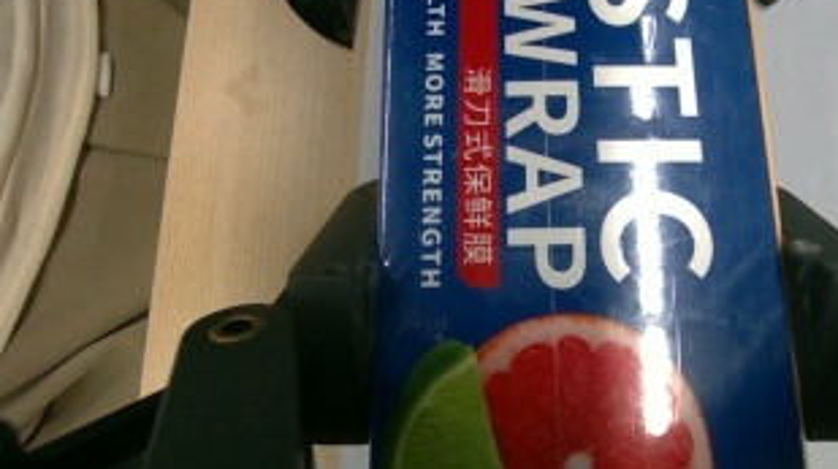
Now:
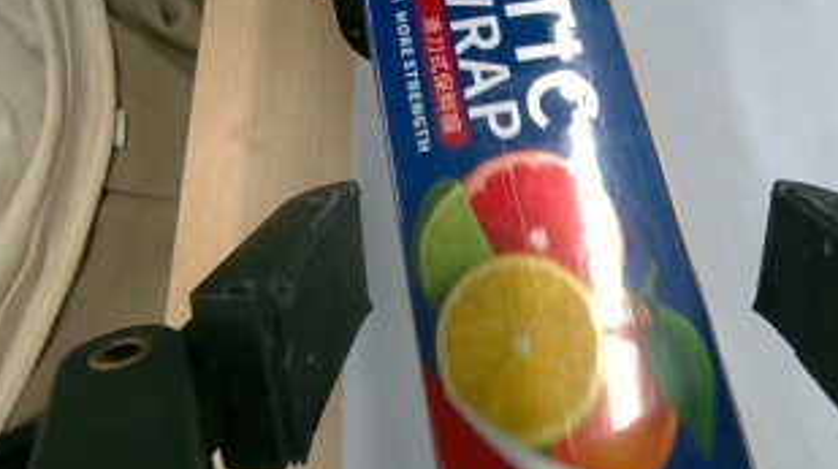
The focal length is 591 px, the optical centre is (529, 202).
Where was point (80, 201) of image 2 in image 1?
[57, 159]
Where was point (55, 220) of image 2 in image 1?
[29, 180]
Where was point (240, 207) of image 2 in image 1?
[235, 175]
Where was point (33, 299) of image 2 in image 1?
[5, 267]
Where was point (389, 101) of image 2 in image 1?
moved
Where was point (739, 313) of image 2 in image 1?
hidden
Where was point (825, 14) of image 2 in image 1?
out of view
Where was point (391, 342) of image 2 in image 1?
hidden
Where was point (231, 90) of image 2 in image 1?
[228, 39]
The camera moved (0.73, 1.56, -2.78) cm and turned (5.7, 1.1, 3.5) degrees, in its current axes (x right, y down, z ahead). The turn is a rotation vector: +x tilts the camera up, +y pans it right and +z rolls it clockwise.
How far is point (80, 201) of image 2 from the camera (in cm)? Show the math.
Same point in image 1: (57, 159)
Lens distortion: small
Corrected for the turn = (57, 159) rotated by (-5.7, -1.1, -3.5) degrees = (38, 247)
Shift in y = 247 - 201 = 46 px
Pixels from centre = 247 - 202 = 45 px
Depth = (focal length · move down - pixels from centre · move ahead) / shift = (591 · 1.56 - 45 · (-2.78)) / 46 = (921.96 - (-125.1)) / 46 = 1047.06 / 46 = 22.8 cm
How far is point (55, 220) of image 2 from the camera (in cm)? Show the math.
Same point in image 1: (29, 180)
Lens distortion: small
Corrected for the turn = (29, 180) rotated by (-5.7, -1.1, -3.5) degrees = (9, 271)
Shift in y = 271 - 220 = 51 px
Pixels from centre = 271 - 202 = 69 px
Depth = (focal length · move down - pixels from centre · move ahead) / shift = (591 · 1.56 - 69 · (-2.78)) / 51 = (921.96 - (-191.82)) / 51 = 1113.78 / 51 = 21.8 cm
